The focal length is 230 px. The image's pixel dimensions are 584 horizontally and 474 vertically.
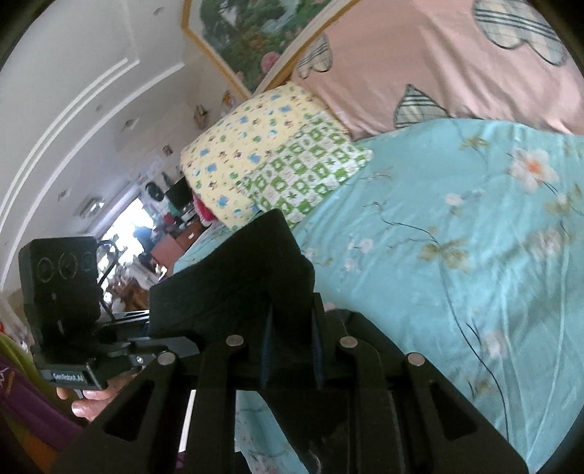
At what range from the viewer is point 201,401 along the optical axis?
50mm

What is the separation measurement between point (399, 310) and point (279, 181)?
1.527ft

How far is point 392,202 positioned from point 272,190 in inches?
13.02

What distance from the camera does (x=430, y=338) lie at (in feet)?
0.61

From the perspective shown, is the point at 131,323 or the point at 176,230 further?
the point at 176,230

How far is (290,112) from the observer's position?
649mm

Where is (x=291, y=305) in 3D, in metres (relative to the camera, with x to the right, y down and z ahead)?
(0.001, 0.031, 0.106)

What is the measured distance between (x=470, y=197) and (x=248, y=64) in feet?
4.55

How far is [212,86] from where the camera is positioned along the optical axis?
1621mm

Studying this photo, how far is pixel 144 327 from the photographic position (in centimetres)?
14.5

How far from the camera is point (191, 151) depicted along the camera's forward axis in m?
0.70

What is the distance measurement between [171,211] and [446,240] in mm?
3031

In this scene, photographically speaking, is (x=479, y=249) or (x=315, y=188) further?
(x=315, y=188)

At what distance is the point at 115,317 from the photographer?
159 millimetres

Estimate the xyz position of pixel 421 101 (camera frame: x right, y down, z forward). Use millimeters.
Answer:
(310, -327, 388)

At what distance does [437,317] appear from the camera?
0.638 feet

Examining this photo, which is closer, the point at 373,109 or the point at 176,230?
the point at 373,109

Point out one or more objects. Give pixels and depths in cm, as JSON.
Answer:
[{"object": "pants", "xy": [252, 281], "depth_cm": 10.9}]
